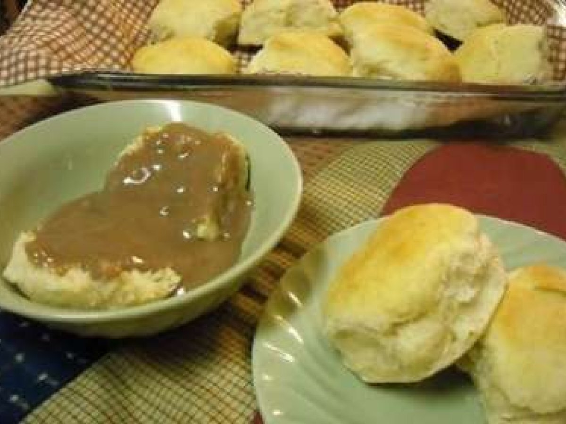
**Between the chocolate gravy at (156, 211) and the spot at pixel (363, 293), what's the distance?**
Estimated: 10 centimetres.

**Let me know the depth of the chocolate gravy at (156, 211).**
Roughly 45 centimetres.

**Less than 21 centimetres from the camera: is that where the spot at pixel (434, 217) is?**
No.

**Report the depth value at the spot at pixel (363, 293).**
About 41 centimetres.

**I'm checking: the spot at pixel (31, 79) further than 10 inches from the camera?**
Yes.

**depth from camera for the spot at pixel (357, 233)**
Roughly 48 centimetres.

